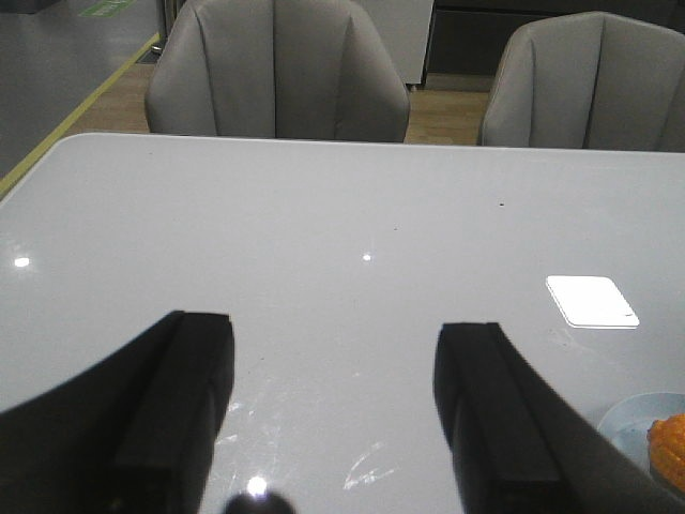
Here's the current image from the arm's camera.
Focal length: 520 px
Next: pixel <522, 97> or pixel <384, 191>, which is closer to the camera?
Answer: Pixel <384, 191>
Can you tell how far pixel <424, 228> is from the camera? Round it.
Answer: 25 in
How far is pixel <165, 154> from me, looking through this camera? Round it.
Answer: 30 in
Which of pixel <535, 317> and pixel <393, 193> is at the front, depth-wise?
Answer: Pixel <535, 317>
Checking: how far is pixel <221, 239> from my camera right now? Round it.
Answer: 24 in
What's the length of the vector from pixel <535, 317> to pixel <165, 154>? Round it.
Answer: 22 in
